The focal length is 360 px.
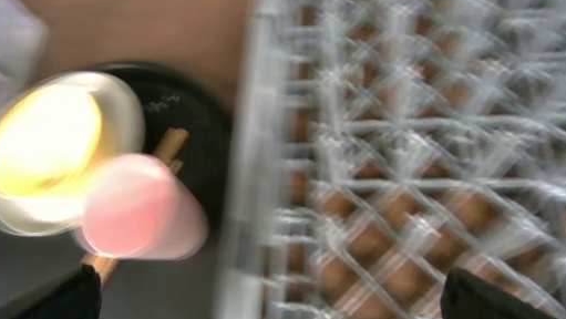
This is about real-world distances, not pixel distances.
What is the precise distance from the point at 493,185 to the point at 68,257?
1.262 ft

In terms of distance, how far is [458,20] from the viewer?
348 millimetres

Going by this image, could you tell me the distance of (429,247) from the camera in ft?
0.931

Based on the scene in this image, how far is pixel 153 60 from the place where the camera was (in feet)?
1.397

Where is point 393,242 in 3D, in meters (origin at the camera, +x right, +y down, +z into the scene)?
(0.088, 0.066, 0.290)

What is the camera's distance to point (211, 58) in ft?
1.342

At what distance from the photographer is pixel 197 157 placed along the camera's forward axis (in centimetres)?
35.5

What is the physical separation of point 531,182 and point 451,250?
0.079 meters

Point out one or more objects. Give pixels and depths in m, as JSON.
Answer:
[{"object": "pink cup", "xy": [140, 220], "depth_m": 0.248}]

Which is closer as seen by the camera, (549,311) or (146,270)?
(549,311)

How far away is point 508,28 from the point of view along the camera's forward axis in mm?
333

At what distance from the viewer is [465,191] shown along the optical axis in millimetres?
287

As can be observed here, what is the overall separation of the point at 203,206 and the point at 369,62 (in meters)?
0.211

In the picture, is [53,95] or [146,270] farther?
[53,95]

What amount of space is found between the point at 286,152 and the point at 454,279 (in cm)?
23.6

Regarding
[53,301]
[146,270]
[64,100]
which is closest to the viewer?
[53,301]

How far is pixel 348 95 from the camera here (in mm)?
337

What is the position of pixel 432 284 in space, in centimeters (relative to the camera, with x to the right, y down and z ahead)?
(11.2, 9.4, 27.5)
